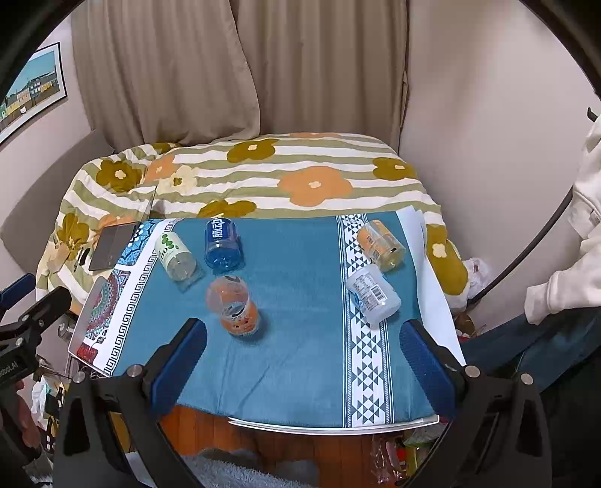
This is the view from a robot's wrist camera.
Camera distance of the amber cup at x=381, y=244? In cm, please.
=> It's 36.8cm away.
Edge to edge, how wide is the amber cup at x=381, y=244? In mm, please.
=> Somewhere near 61mm.
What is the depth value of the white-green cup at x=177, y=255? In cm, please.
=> Somewhere near 36.0cm.
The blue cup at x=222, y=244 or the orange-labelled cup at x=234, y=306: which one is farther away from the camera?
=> The blue cup.
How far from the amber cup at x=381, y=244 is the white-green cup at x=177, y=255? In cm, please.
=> Roughly 35.0cm.
